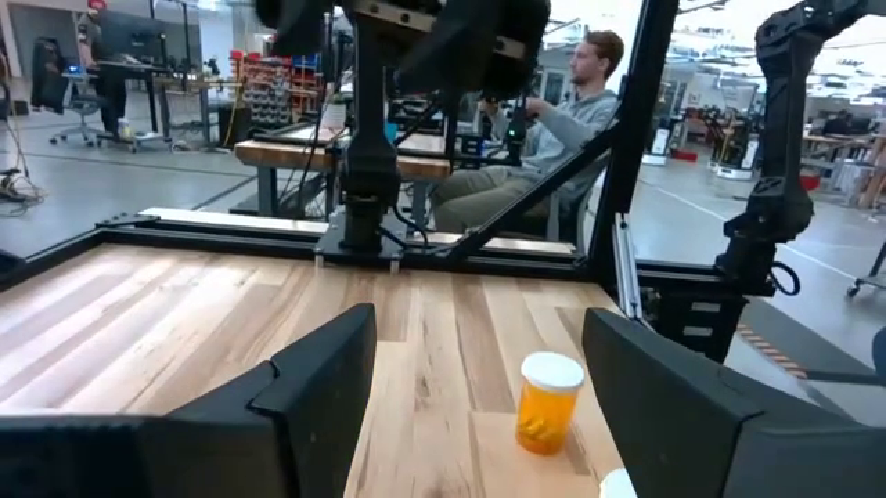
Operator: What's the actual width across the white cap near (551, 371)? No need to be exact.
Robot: 5 centimeters
